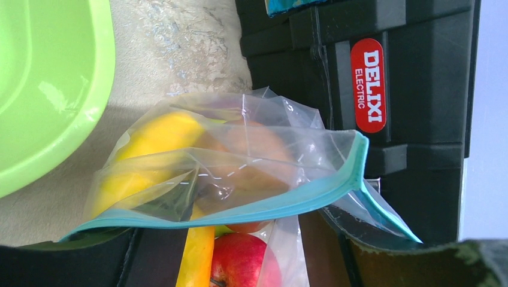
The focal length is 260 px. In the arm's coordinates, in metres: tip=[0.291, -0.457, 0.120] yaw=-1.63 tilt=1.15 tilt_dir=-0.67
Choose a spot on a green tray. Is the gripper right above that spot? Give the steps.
Green tray: pixel (57, 38)
Where the gripper would land: (145, 173)
Gap right in the picture ≈ -0.075 m
Gap up in the picture ≈ 0.074 m
Picture right, in the arm's axes = (cos(yaw), sin(yaw)) = (cos(-1.63), sin(-1.63)) = (-0.059, -0.998)
Picture up, in the arm's axes = (-sin(yaw), cos(yaw)) = (0.998, -0.059)
Move = gap right × picture right + gap up × picture up = -0.075 × (-0.059, -0.998) + 0.074 × (0.998, -0.059) = (0.078, 0.070) m
Goal = tip + move = (0.291, -0.457) + (0.078, 0.070) = (0.369, -0.387) m
Distance to move = √(0.078² + 0.070²) = 0.105 m
Lined up (within 0.02 m)? 0.105 ≥ 0.02, so no
